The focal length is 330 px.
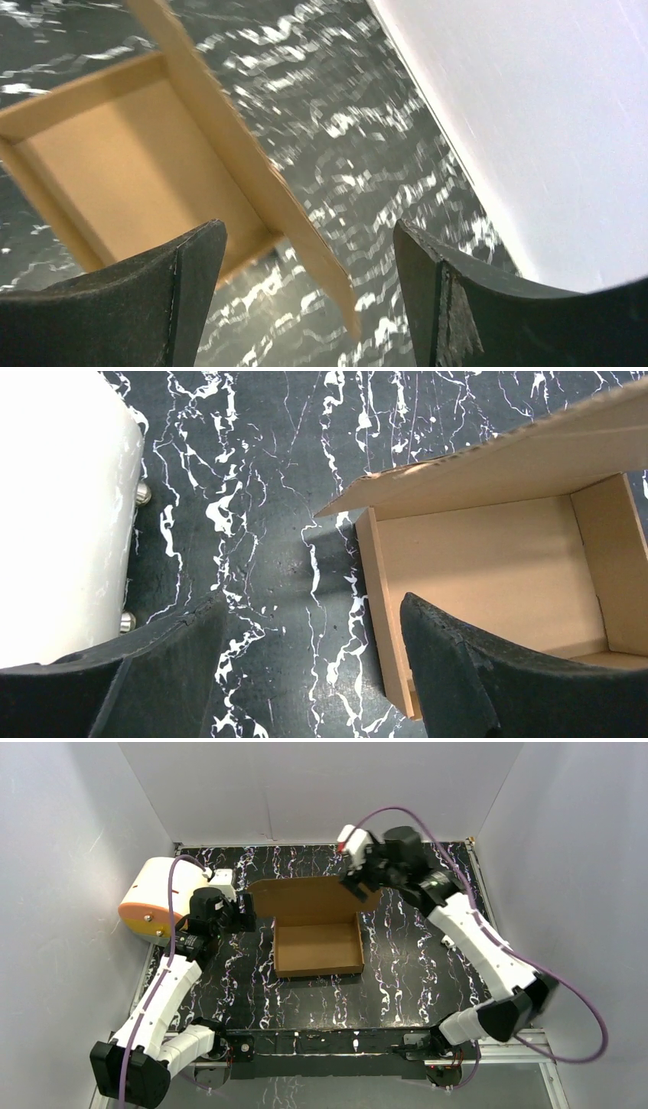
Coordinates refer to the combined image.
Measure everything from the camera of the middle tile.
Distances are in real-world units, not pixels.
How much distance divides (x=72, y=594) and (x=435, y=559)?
1.025 ft

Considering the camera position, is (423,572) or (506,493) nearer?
(506,493)

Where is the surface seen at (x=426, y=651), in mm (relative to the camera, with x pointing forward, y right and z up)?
(113, 37, -32)

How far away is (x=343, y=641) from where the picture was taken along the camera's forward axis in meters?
0.331

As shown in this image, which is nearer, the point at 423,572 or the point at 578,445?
the point at 578,445

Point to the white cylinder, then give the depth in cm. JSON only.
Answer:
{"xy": [61, 508], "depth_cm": 16.6}

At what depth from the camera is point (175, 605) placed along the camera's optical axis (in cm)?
32.0

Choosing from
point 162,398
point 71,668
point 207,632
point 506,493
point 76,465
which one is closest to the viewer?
point 71,668

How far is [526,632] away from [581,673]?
35.7 centimetres

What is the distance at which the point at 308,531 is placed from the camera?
34.3 centimetres

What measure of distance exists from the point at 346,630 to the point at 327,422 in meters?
0.225

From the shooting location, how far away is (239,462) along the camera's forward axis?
0.346 meters

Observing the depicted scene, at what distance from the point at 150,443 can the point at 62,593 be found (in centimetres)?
22.4

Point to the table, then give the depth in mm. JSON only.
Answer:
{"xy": [260, 486], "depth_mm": 344}

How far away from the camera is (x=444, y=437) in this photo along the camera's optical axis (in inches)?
14.67

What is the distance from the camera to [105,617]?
0.207 metres

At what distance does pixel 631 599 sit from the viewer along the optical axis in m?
0.327

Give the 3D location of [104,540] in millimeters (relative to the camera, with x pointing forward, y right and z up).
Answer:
(207, -135, 11)

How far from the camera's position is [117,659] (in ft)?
0.238

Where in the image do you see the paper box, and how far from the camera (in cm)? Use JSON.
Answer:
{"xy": [489, 562], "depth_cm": 35.7}
